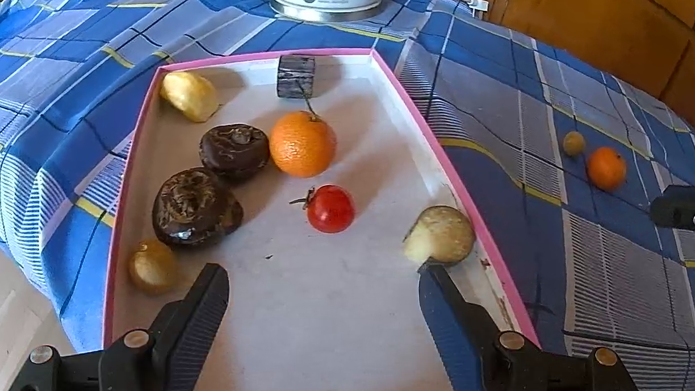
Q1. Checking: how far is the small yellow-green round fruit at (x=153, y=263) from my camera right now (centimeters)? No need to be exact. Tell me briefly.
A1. I'd estimate 15 cm.

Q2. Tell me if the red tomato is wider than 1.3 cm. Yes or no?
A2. Yes.

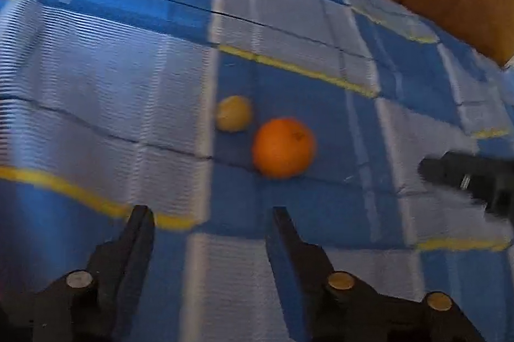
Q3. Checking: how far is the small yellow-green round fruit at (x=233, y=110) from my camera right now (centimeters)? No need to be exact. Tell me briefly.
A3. I'd estimate 23 cm.

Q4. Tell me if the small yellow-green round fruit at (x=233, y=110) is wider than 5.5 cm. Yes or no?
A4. No.

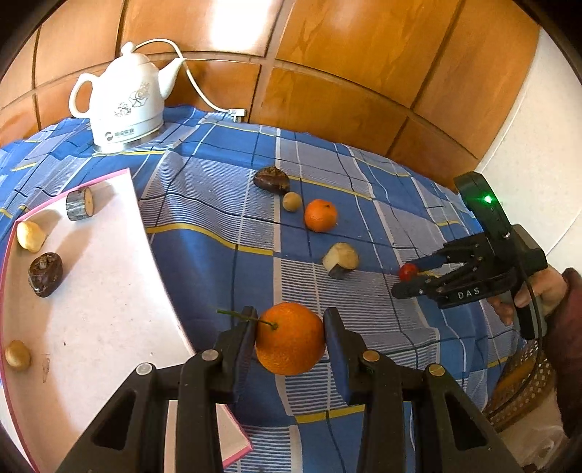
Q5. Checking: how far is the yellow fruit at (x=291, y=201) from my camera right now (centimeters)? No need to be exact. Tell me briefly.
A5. I'd estimate 27 cm.

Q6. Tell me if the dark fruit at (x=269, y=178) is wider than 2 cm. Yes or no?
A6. Yes.

